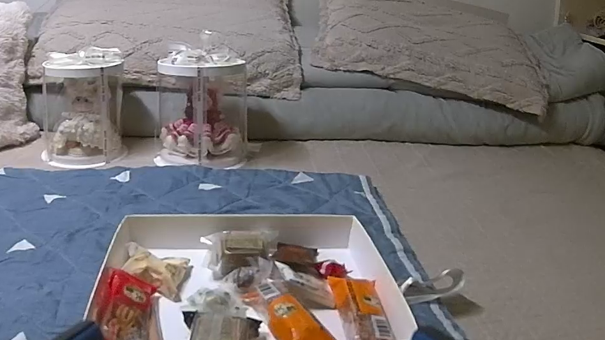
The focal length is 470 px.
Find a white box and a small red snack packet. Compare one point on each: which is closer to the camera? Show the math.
White box: pixel (342, 238), depth ≈ 66.6 cm
Small red snack packet: pixel (126, 299), depth ≈ 47.9 cm
Comparison: 47.9 < 66.6
Closer to the camera: small red snack packet
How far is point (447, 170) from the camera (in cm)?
102.9
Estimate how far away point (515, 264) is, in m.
0.665
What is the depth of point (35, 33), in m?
1.121
